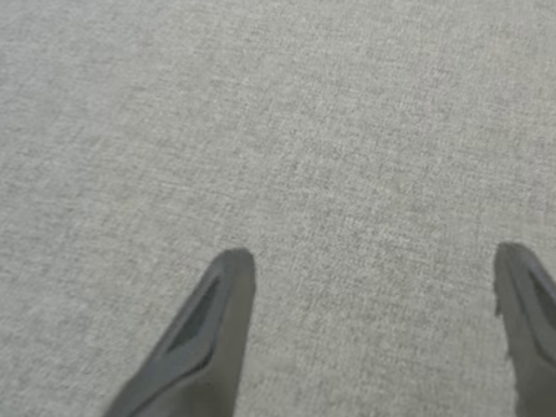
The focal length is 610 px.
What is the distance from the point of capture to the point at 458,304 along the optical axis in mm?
142

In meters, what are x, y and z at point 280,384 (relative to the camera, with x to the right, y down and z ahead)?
(0.001, 0.039, 0.136)

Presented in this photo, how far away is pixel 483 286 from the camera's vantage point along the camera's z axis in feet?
0.473

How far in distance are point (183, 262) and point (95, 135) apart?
0.053m

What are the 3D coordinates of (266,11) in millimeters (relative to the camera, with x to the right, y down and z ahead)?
(-3, -68, 215)

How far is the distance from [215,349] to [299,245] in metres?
0.073

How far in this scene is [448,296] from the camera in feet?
0.471

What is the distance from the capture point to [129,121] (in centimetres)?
18.5

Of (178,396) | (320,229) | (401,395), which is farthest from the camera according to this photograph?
(320,229)

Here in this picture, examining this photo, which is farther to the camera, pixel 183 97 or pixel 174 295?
pixel 183 97

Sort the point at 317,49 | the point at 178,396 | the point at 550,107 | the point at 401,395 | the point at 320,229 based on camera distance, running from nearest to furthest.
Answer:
the point at 178,396
the point at 401,395
the point at 320,229
the point at 550,107
the point at 317,49

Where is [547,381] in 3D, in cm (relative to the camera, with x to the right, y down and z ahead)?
(3.5, 2.2, 7.4)

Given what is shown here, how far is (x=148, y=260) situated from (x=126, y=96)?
60 mm

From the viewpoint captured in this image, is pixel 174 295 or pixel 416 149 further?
pixel 416 149

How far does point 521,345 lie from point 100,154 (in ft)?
0.432

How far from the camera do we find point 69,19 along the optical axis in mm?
220

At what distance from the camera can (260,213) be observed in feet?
0.529

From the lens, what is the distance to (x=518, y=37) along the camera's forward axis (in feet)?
0.657

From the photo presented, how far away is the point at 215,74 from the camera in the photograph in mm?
195

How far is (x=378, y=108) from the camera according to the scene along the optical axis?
0.596 feet

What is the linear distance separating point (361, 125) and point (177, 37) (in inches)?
2.84

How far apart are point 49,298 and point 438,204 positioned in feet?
0.325

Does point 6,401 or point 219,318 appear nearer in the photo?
point 219,318
